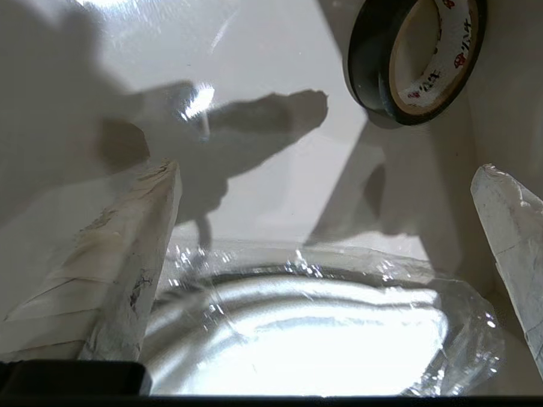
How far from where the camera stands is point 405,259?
254 mm

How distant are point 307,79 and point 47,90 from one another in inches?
3.63

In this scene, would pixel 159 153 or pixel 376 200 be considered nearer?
pixel 159 153

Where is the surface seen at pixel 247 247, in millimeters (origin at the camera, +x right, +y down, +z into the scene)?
(-11, 20, 178)

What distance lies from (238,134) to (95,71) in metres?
0.054

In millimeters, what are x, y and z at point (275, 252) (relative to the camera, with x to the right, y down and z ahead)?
(2, 24, 188)

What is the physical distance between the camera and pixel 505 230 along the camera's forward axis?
0.324 feet

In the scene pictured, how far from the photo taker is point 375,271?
0.235 metres

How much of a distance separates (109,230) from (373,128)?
0.139m

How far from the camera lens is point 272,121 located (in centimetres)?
15.9

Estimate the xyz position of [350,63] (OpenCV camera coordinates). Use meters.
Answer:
(0.034, -0.060, 0.162)

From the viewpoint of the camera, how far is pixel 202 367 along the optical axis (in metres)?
0.162

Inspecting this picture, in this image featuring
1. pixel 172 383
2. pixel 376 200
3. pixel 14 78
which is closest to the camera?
pixel 14 78

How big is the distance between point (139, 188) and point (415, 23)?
141mm

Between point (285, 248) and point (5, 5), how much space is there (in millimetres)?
137

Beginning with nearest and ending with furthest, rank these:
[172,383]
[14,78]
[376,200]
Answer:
[14,78]
[172,383]
[376,200]

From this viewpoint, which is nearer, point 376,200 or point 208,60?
point 208,60

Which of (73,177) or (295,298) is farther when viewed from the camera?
(295,298)

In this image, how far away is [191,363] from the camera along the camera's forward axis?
0.158 meters

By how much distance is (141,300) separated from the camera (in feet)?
0.297

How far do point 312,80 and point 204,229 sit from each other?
7.6cm

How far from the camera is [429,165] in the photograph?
0.741 feet

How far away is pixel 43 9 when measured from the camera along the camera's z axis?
10.9cm
